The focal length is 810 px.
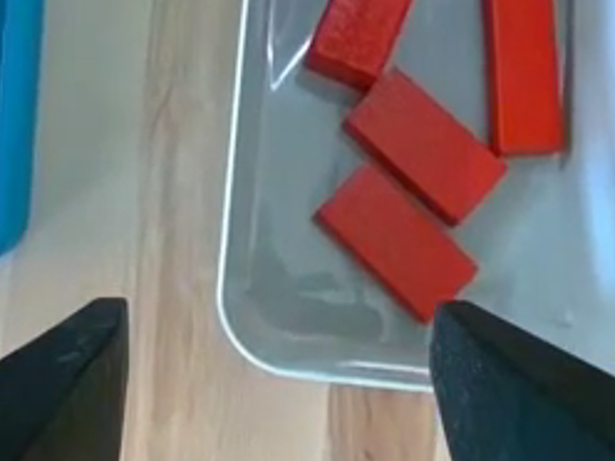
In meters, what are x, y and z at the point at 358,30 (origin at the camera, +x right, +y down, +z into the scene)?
(0.018, -0.076, 0.305)

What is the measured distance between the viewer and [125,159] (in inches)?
12.84

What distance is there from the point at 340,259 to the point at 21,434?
263mm

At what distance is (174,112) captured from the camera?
329 millimetres

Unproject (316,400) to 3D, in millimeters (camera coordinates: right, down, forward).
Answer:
(2, 68, 326)

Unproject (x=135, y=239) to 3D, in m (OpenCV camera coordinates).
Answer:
(-0.071, 0.004, 0.324)

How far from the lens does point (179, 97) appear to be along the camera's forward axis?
329 millimetres

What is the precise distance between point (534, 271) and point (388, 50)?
10.6 cm

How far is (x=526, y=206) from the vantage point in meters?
0.33

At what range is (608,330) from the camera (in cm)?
28.9

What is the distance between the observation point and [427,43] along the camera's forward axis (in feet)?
1.10

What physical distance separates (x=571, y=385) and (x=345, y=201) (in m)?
0.23

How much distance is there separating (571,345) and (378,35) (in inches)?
5.31

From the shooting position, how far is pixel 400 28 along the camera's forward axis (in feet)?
1.09

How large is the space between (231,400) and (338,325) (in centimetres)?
5.2

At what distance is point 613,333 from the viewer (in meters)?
0.29

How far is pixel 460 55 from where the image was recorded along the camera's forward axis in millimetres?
335

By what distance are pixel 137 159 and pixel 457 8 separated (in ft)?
0.48
